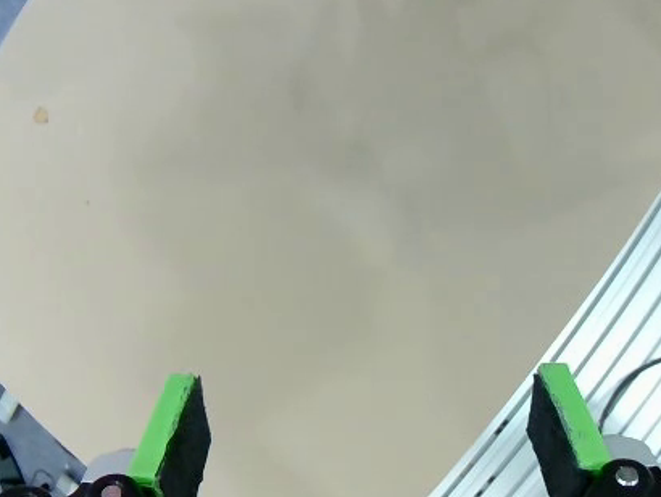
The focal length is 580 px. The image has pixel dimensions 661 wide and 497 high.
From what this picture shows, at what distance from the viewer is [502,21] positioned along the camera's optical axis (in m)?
0.439

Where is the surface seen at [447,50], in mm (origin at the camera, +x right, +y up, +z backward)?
(93, 160, -448)

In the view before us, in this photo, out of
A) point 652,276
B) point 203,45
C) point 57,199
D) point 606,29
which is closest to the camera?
point 606,29

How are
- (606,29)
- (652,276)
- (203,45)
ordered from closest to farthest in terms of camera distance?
(606,29), (203,45), (652,276)

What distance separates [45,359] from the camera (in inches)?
20.78

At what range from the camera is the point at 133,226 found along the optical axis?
0.502 m

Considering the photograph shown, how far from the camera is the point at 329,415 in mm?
482

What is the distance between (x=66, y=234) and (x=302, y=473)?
306 mm

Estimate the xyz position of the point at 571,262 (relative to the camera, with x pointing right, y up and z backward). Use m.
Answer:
(0.192, -0.012, -0.441)

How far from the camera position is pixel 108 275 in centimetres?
50.9

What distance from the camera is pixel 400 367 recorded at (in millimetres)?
469

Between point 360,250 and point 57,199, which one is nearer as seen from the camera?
point 360,250

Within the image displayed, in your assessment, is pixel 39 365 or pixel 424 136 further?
pixel 39 365

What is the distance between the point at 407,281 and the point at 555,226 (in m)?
0.127

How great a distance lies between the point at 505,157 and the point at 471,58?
0.085m

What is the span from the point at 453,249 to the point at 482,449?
0.274 meters

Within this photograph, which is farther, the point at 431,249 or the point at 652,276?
the point at 652,276

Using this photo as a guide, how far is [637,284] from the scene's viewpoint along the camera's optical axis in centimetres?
56.2

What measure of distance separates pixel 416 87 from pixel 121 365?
358 mm

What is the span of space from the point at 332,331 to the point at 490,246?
14.5 cm

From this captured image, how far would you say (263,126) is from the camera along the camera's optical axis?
47.7 cm

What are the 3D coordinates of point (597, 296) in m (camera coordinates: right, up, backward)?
(0.279, -0.052, -0.570)

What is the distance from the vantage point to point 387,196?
18.24 inches
